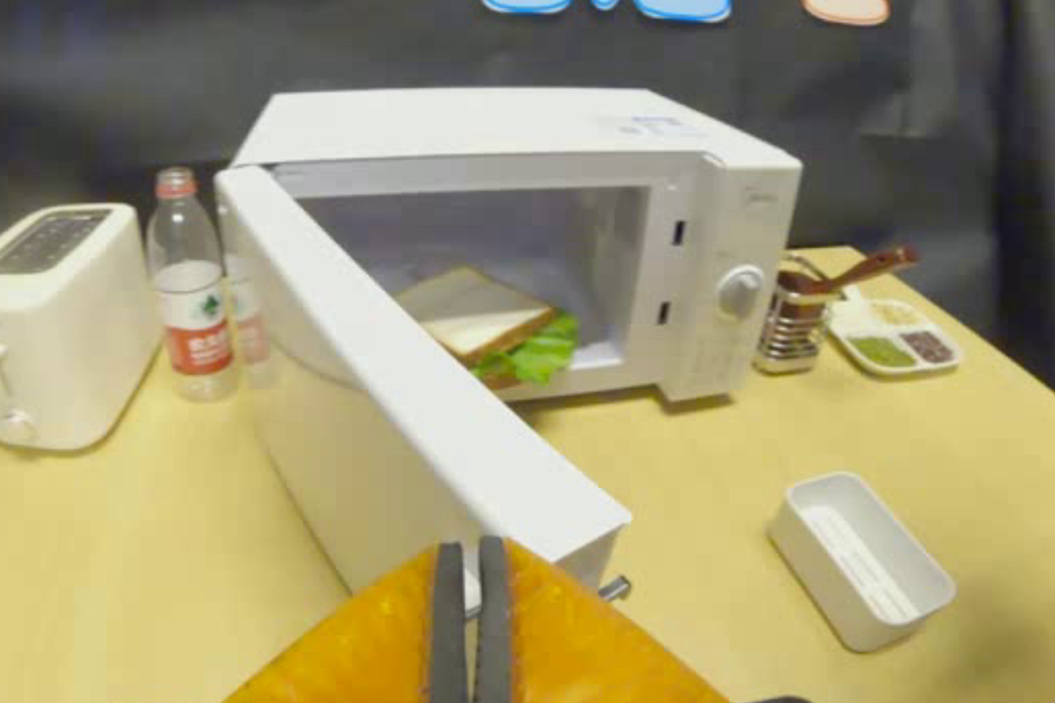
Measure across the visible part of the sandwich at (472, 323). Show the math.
Actual span ≈ 17.5 cm
Edges: (403, 290), (562, 366)
Apparent span = √((562 - 403)² + (366 - 290)²) = 176 px
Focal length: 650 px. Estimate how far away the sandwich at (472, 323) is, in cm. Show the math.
Depth = focal length · actual span / apparent span = 650 · 17.5 / 176 = 64.6 cm
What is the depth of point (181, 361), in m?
0.561
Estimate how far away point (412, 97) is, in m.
0.648
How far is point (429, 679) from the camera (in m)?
0.082
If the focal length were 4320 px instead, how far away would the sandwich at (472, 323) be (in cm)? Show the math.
Depth = focal length · actual span / apparent span = 4320 · 17.5 / 176 = 429.5 cm
